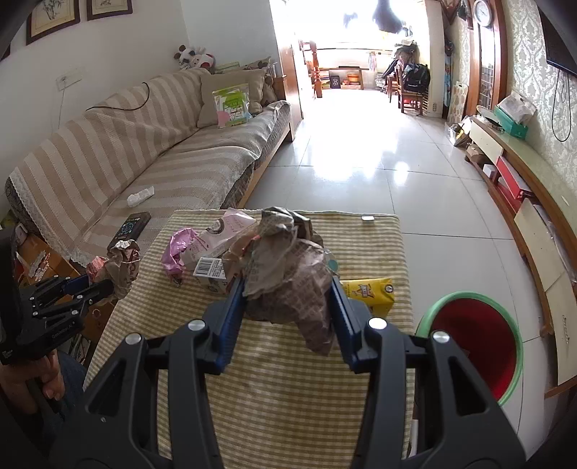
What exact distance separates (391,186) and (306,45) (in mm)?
2861

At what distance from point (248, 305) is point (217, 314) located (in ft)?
0.09

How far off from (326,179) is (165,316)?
1.21 meters

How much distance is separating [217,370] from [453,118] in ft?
9.89

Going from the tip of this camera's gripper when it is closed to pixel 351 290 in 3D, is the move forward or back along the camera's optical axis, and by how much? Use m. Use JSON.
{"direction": "forward", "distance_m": 0.128}

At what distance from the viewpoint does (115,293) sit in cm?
19.4

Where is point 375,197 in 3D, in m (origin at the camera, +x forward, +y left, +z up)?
(1.162, -0.494, 0.162)

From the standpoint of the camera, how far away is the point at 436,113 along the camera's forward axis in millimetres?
2102

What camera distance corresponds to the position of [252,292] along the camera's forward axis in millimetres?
100

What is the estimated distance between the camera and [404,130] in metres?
1.84

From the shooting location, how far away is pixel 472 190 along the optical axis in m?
1.08

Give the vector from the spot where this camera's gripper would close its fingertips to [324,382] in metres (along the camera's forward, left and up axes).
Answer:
(0.096, -0.046, -0.160)

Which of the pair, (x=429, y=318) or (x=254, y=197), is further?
(x=254, y=197)

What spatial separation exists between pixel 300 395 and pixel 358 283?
0.534 feet

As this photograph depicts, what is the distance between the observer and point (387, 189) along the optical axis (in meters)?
1.19

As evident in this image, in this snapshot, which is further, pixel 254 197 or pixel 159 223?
pixel 254 197

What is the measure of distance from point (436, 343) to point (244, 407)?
0.27 metres

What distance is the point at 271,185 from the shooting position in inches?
54.46

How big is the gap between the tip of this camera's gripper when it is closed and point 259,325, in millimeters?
205

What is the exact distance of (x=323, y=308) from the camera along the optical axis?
0.315 ft

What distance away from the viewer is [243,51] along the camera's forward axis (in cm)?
142.0

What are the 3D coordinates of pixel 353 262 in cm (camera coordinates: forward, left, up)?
(35.4, -11.0, -5.9)

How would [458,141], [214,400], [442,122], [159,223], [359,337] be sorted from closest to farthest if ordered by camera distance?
1. [359,337]
2. [214,400]
3. [159,223]
4. [458,141]
5. [442,122]

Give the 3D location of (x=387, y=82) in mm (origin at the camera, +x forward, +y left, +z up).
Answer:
(2595, -1522, 2188)

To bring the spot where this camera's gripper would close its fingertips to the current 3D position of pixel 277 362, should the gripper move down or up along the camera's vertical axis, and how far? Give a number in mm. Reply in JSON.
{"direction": "down", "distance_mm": 144}

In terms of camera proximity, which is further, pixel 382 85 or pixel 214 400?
pixel 382 85

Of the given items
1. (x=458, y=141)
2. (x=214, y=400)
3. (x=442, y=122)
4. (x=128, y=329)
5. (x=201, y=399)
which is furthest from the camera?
(x=442, y=122)
